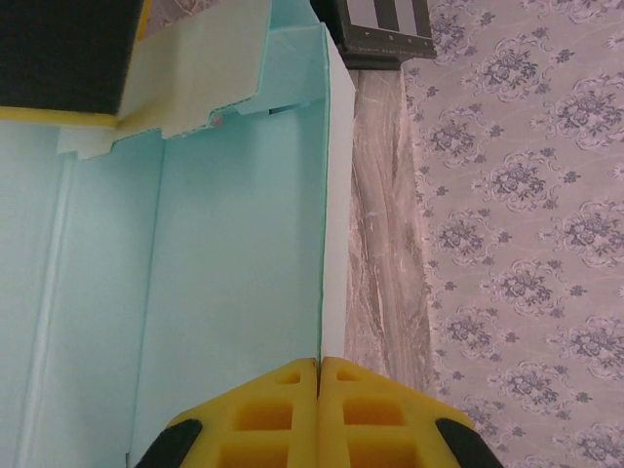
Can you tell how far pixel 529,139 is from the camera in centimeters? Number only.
38.8

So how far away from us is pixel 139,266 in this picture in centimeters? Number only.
16.4

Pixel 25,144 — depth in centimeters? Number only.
12.7

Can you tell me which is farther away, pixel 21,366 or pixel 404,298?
pixel 404,298

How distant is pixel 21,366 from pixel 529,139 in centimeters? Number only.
43.7

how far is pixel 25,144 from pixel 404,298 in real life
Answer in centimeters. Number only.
34.3

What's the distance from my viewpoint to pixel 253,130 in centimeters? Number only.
15.2

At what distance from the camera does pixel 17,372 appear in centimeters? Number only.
12.7

